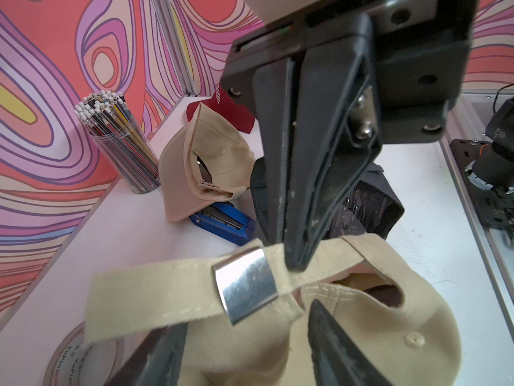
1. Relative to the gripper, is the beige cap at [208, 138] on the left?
Yes
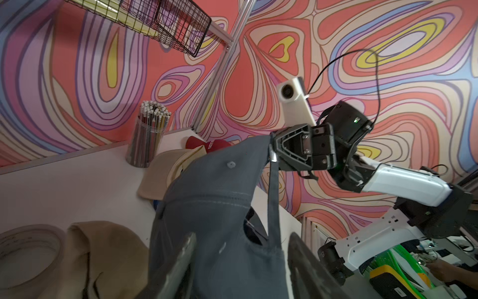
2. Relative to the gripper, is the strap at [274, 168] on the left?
No
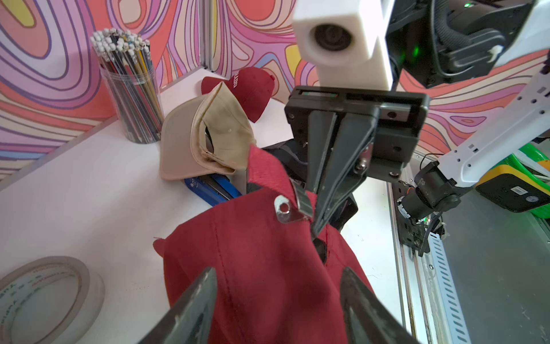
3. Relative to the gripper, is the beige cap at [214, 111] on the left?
Yes
